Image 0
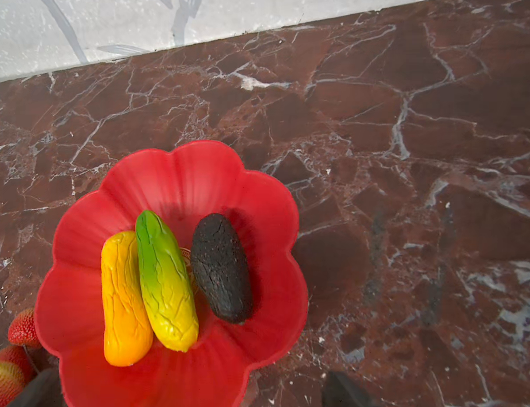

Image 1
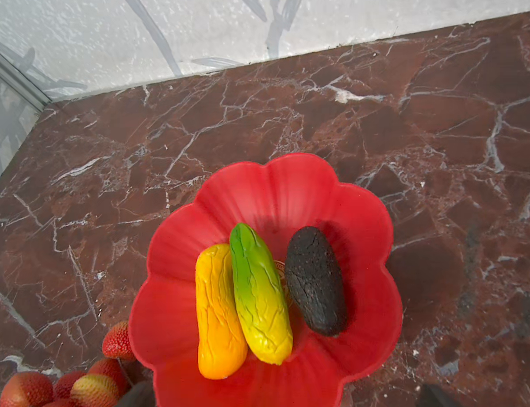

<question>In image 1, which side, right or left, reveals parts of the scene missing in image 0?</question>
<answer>left</answer>
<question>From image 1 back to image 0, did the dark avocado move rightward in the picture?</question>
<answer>no</answer>
